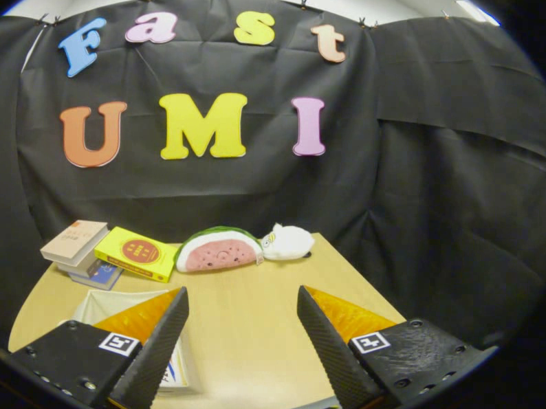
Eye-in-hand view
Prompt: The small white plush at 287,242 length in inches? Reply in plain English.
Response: Probably 7.6in.

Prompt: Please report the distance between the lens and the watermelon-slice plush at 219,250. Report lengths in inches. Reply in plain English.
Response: Somewhere near 26.9in.

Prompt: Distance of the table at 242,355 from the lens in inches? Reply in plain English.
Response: Somewhere near 14.4in.

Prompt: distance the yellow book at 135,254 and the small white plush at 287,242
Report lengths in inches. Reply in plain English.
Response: Around 20.1in.

